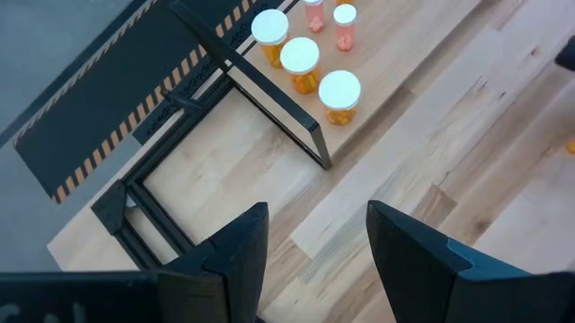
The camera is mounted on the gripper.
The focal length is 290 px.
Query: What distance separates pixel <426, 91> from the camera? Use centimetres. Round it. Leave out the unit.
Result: 41
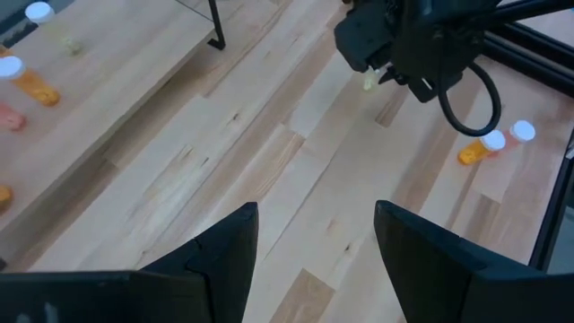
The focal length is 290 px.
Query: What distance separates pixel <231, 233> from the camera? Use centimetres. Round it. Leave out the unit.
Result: 8
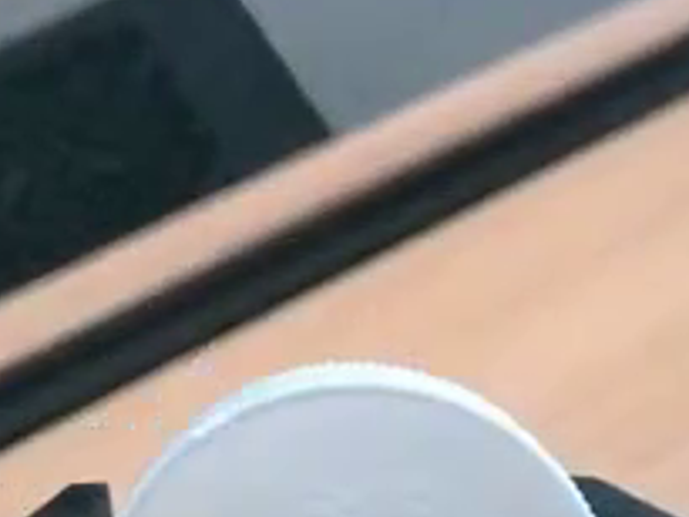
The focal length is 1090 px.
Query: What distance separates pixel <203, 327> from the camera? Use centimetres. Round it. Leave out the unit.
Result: 30
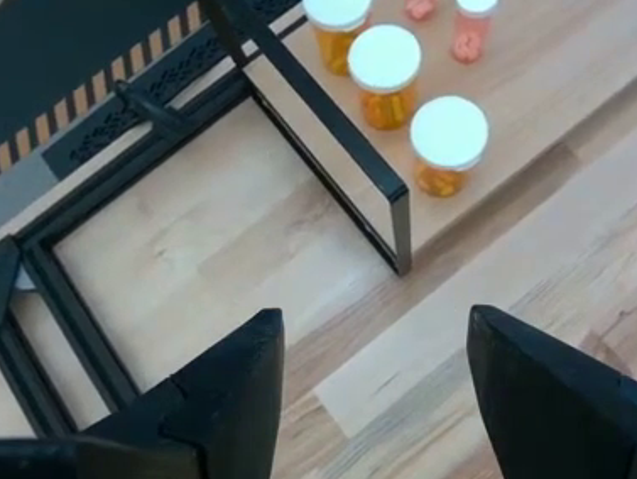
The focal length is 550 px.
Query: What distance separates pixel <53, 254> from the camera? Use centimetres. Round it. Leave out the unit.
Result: 46
